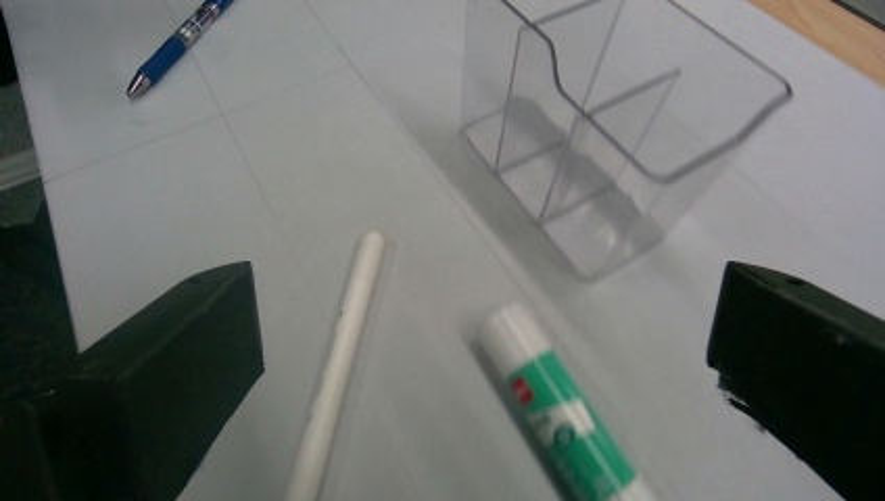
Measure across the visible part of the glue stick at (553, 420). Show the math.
Physical size ≈ 2.5 cm
Endpoints: (534, 433), (585, 399)
Apparent size = √((585 - 534)² + (433 - 399)²) = 61 px
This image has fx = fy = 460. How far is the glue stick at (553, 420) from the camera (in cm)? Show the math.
Distance from the camera = focal length · physical size / apparent size = 460 · 2.5 / 61 = 18.9 cm
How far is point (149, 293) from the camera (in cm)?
23.0
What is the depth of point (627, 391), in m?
0.208
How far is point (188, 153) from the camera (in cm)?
27.4
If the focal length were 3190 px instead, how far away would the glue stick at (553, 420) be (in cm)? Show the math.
Distance from the camera = focal length · physical size / apparent size = 3190 · 2.5 / 61 = 130.7 cm
